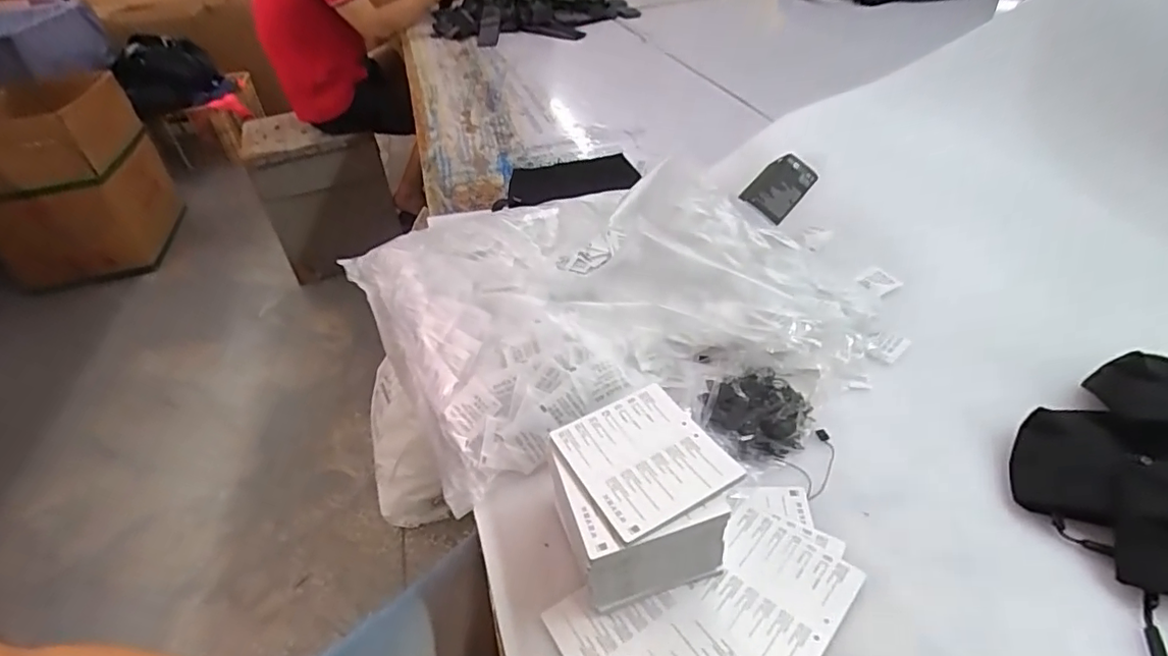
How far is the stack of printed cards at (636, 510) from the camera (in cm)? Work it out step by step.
Edges: (617, 399), (686, 583)
Actual size ≈ 13.5 cm
Apparent size = √((686 - 617)² + (583 - 399)²) = 197 px
Focal length ≈ 580 px
Depth = focal length × actual size / apparent size = 580 × 13.5 / 197 = 39.7 cm
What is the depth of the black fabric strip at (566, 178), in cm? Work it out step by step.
Edges: (495, 202), (639, 180)
Actual size ≈ 19.9 cm
Apparent size = √((639 - 495)² + (202 - 180)²) = 146 px
Depth = focal length × actual size / apparent size = 580 × 19.9 / 146 = 79.1 cm
